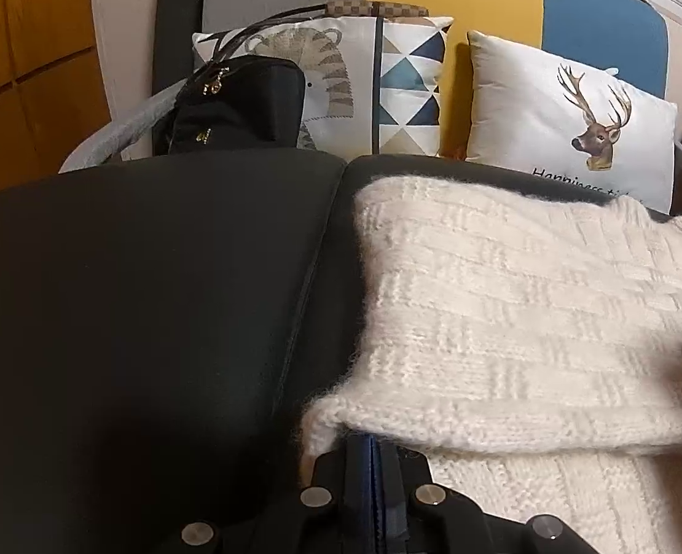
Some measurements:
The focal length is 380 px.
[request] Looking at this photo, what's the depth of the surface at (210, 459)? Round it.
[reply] Along the camera's viewing axis, the surface at (210, 459) is 5 in out.
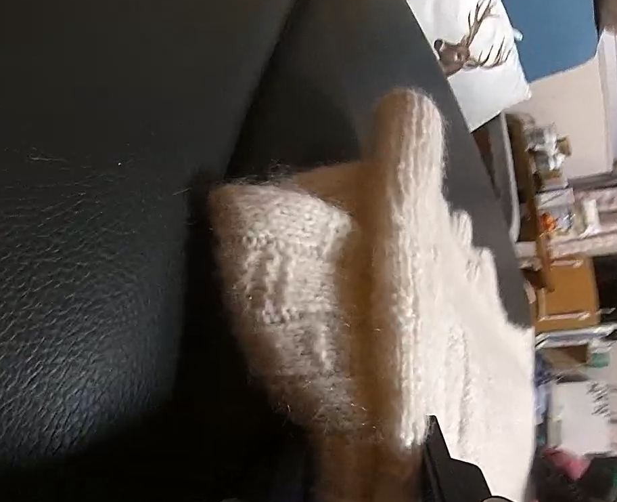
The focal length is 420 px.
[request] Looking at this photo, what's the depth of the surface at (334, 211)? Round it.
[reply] Along the camera's viewing axis, the surface at (334, 211) is 5 in out.
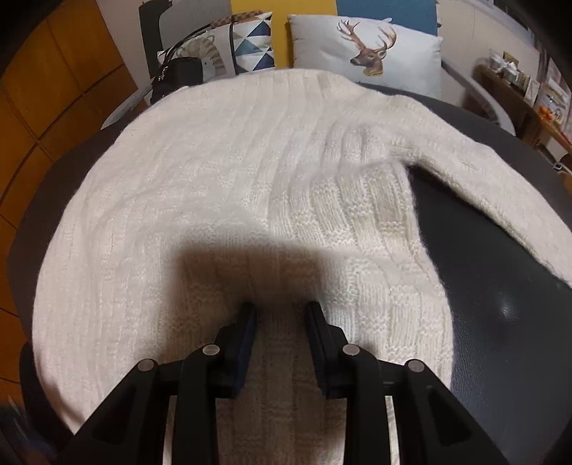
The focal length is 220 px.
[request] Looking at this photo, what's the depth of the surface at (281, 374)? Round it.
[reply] Along the camera's viewing axis, the surface at (281, 374) is 4 in out.
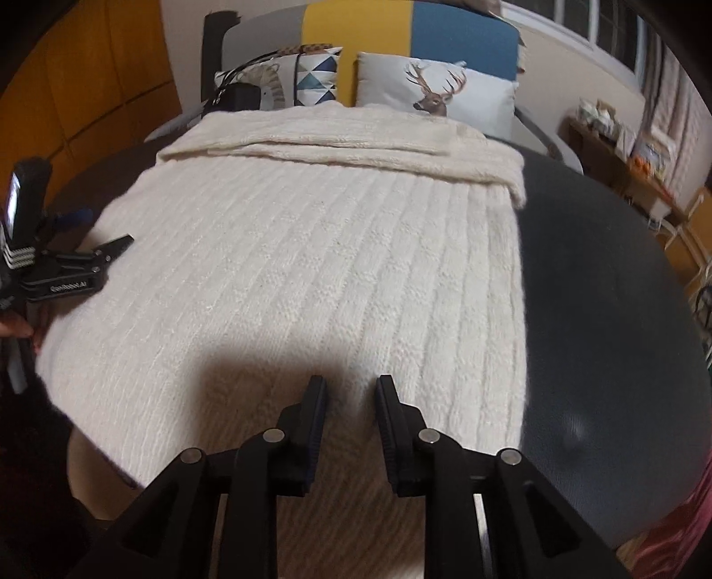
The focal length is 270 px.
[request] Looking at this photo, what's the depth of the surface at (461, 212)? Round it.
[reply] Along the camera's viewing axis, the surface at (461, 212) is 8 in out.
